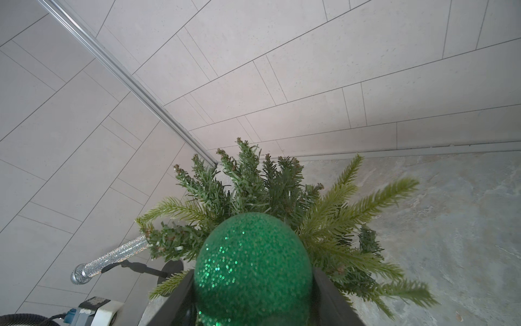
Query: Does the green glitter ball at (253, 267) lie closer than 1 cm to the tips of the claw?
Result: No.
